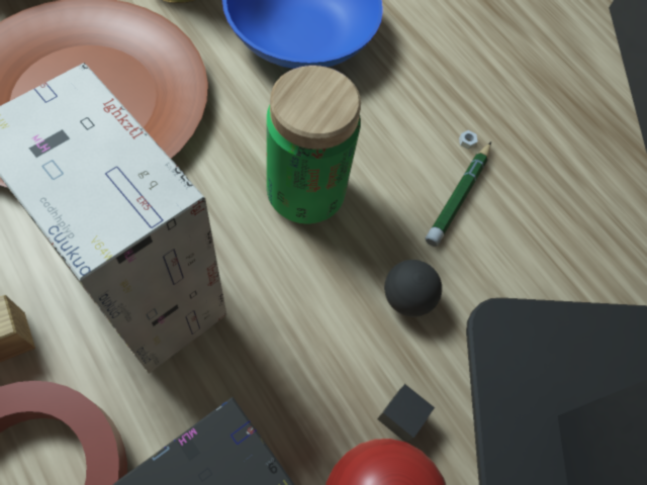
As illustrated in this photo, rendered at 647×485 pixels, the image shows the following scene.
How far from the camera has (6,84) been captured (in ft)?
1.56

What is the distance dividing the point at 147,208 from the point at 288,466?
199 mm

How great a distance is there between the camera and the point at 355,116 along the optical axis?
14.16 inches

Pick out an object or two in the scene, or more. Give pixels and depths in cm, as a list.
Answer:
- pencil [457, 197]: 46.0 cm
- nut [470, 136]: 49.6 cm
- block [405, 413]: 37.1 cm
- ball [412, 288]: 39.3 cm

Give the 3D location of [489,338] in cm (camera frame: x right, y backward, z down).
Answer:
(11.5, -41.2, 6.7)

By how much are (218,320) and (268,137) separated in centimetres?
13.0

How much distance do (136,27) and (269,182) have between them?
0.20 m

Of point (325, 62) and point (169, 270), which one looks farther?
point (325, 62)

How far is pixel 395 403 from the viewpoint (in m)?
0.37

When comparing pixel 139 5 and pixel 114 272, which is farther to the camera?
pixel 139 5

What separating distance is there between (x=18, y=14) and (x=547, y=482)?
0.54 metres

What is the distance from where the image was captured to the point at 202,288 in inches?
13.65

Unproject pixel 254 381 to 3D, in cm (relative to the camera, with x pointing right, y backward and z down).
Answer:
(-4.6, -39.5, 9.2)

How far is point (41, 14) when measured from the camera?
0.50 m

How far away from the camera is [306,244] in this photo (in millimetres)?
443

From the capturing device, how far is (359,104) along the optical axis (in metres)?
0.36

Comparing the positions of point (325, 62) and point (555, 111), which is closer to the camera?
point (325, 62)

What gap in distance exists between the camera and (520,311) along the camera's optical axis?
1.386ft
